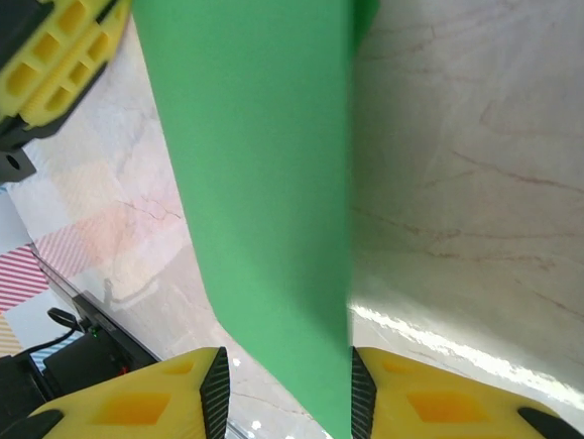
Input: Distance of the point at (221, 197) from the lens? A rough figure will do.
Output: approximately 0.15 meters
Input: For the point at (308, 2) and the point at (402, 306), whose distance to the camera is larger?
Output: the point at (402, 306)
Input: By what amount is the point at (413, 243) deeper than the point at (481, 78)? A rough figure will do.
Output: approximately 0.03 meters
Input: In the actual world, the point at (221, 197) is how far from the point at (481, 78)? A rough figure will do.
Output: approximately 0.10 meters
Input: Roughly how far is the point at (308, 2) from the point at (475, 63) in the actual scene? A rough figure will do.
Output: approximately 0.04 meters
